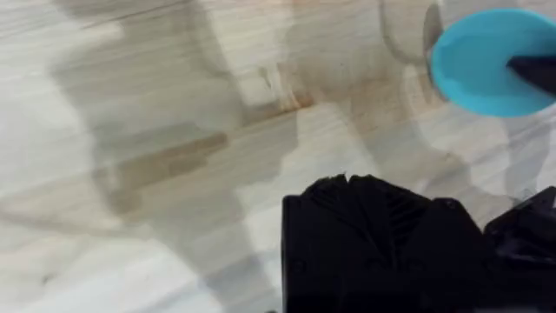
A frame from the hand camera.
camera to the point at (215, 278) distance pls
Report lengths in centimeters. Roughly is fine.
32 centimeters

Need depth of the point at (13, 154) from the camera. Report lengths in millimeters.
203 millimeters

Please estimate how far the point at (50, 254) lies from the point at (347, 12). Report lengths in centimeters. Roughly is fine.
31 centimeters

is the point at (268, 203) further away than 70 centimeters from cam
no

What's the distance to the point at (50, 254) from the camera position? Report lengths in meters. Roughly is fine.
0.24 meters

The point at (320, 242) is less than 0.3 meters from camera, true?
yes

